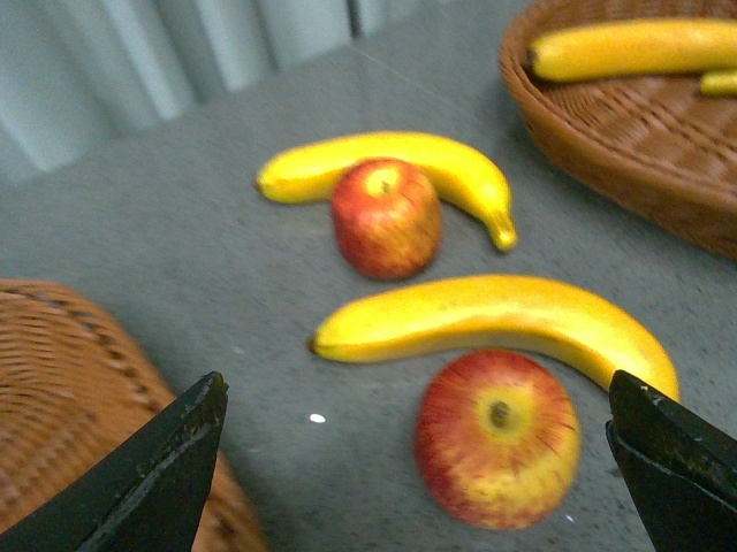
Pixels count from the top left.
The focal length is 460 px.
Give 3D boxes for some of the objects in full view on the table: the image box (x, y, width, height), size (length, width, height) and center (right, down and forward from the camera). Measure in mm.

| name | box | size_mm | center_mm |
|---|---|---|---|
| red apple | [415, 350, 165, 179] | [65, 62, 60] | [54, 76, 200] |
| red apple | [332, 158, 109, 123] | [58, 58, 64] | [11, -26, 287] |

